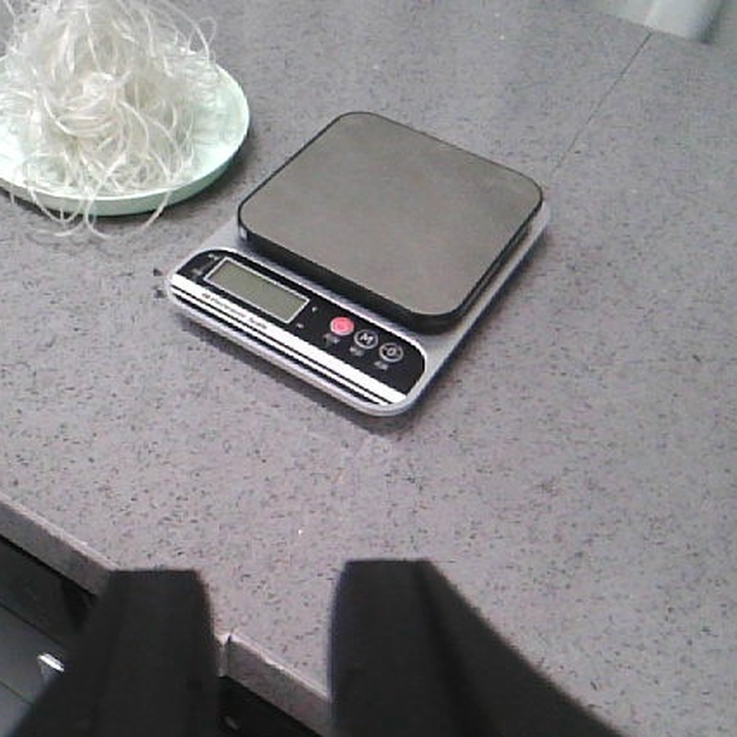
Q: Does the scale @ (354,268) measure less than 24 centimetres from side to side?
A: Yes.
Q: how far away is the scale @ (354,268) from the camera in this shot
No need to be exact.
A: ~0.44 metres.
